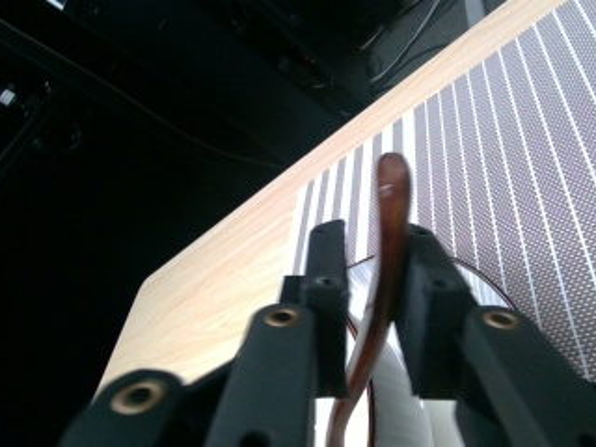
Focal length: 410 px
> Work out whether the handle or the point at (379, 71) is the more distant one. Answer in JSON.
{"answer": "point at (379, 71)"}
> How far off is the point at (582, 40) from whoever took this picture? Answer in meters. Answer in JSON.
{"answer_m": 0.221}
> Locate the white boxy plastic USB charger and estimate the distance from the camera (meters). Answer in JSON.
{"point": null, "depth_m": null}
